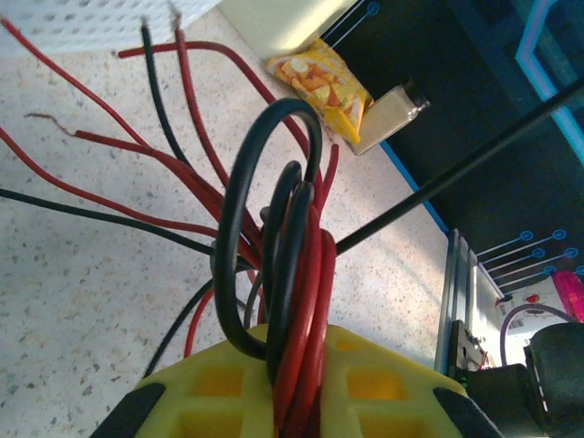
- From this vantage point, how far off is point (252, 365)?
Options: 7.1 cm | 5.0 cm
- 7.1 cm
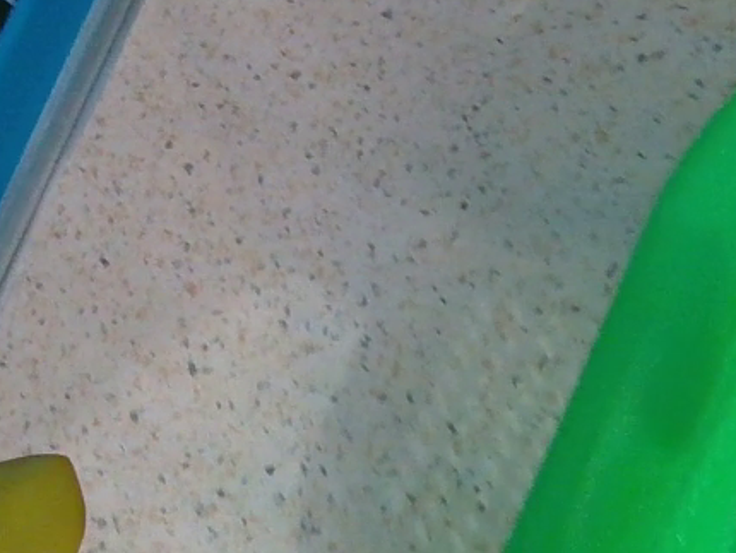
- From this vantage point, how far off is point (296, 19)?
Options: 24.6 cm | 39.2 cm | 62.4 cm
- 24.6 cm
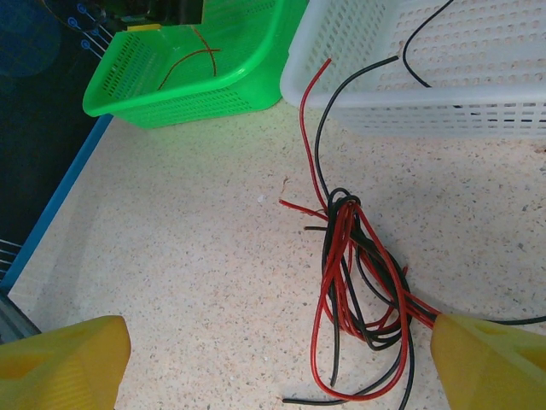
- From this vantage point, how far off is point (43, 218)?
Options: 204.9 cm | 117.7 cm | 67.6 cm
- 67.6 cm
